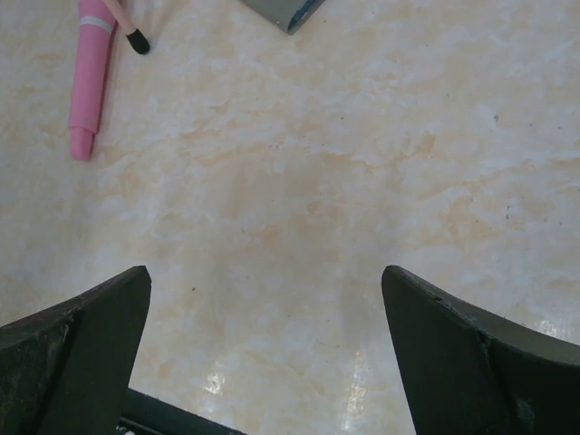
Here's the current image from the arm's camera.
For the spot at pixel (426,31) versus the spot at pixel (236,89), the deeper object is the spot at pixel (236,89).
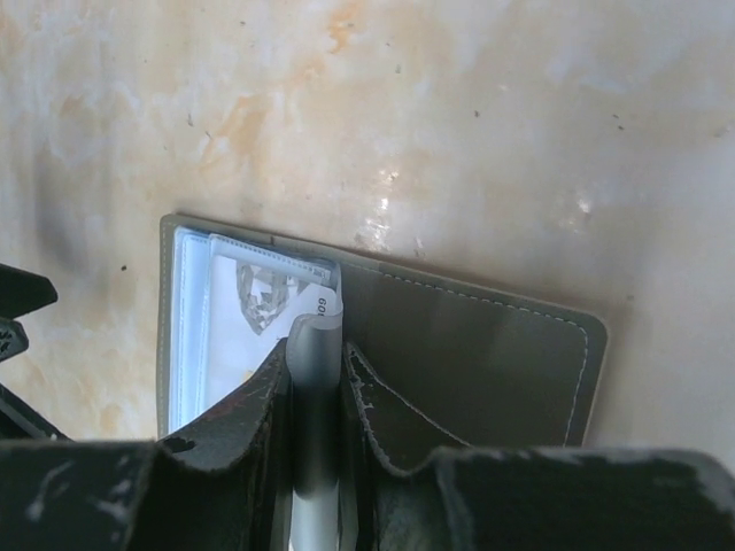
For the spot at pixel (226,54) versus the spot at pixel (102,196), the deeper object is the spot at pixel (102,196).
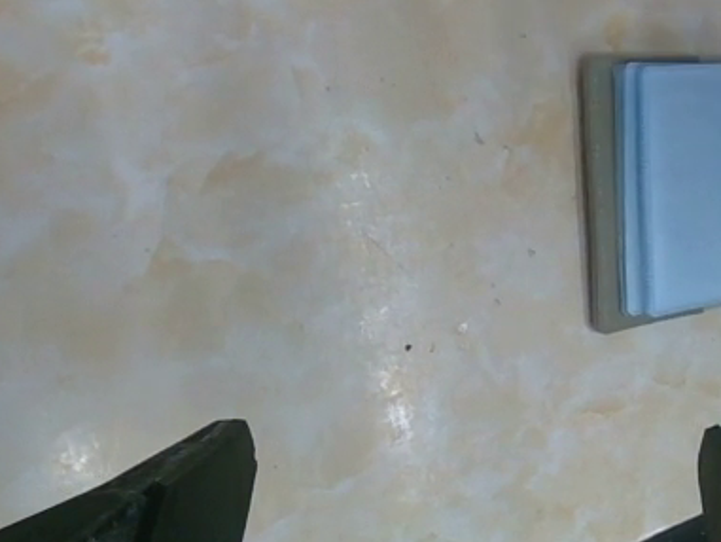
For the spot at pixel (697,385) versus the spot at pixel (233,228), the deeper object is the spot at pixel (697,385).
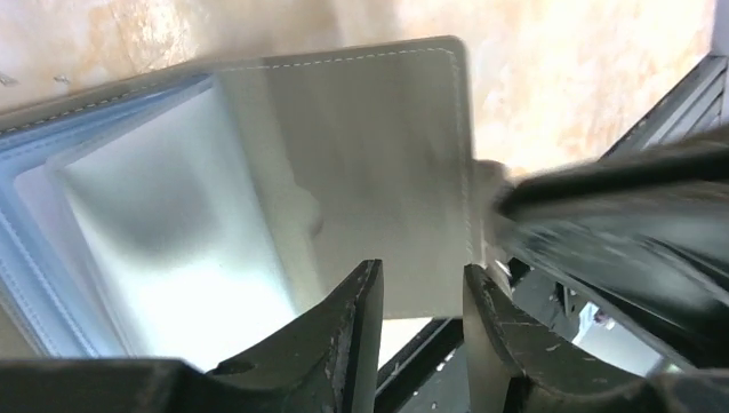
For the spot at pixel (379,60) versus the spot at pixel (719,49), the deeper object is the spot at pixel (719,49).
